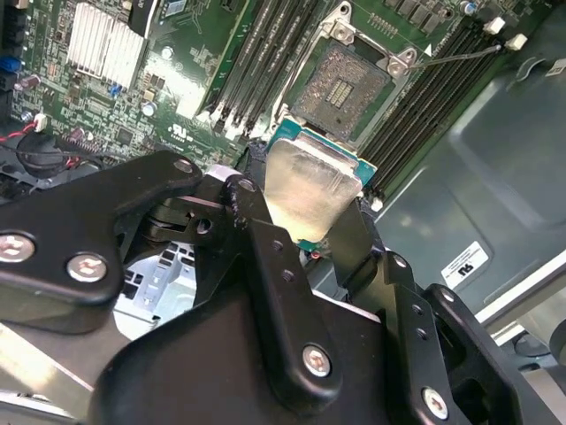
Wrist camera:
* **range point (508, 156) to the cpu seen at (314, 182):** 0.149 m
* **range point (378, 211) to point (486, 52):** 0.145 m
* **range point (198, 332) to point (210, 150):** 0.239 m
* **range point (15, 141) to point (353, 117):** 0.267 m
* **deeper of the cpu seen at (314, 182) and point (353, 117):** point (353, 117)
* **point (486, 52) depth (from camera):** 0.238 m
